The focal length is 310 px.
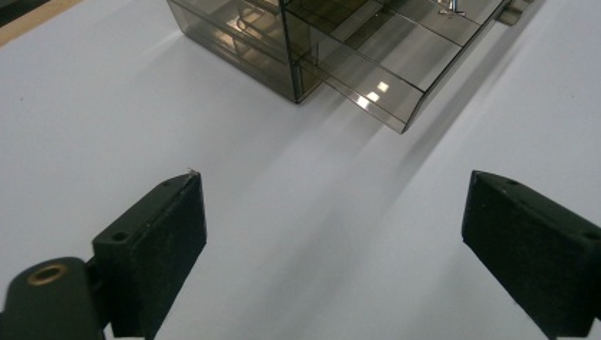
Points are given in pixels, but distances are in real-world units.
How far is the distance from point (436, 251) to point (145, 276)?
5.72 inches

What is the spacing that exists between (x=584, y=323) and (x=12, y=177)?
29.4 cm

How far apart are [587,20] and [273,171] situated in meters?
0.267

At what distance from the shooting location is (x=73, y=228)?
0.188m

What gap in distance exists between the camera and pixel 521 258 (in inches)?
2.96

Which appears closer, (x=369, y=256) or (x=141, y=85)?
(x=369, y=256)

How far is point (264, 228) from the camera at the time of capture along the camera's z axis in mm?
178

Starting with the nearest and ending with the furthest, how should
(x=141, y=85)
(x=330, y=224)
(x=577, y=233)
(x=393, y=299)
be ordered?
(x=577, y=233), (x=393, y=299), (x=330, y=224), (x=141, y=85)

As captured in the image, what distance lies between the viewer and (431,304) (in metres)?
0.152

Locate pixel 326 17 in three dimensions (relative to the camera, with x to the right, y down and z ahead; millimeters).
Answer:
(16, -93, 189)

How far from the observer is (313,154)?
0.199 m

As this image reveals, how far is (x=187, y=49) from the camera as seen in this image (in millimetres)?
258

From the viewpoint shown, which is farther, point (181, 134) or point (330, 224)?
point (181, 134)

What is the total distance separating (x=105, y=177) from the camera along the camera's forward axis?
0.203 m

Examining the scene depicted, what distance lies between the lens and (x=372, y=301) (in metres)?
0.155

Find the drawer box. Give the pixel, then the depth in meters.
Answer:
[299, 40], 0.178 meters

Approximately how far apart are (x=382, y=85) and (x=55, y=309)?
0.147m

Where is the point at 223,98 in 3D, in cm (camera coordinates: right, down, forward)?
(-5.7, -5.3, 22.9)
